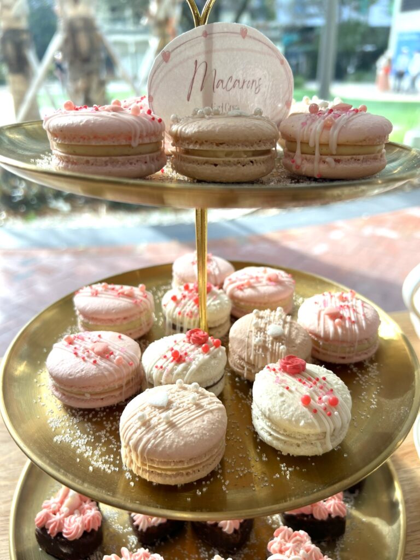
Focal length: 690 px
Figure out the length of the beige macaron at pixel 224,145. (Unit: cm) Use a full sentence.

The object referred to as the beige macaron at pixel 224,145 is roughly 4.2 cm long.

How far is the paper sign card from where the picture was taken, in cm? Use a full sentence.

The camera depth at the paper sign card is 31.6 cm.

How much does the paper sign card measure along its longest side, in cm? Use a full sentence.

The longest visible dimension of the paper sign card is 6.5 cm.

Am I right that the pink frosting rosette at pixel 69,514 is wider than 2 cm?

Yes.

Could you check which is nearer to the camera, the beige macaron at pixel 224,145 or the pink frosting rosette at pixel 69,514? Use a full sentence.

Comparing how far the beige macaron at pixel 224,145 and the pink frosting rosette at pixel 69,514 are from the camera, the nearer is the beige macaron.

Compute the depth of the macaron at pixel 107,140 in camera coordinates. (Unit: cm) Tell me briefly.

The depth of the macaron at pixel 107,140 is 28.1 cm.

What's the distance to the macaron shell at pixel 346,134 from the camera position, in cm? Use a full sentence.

The macaron shell at pixel 346,134 has a depth from the camera of 28.9 cm.

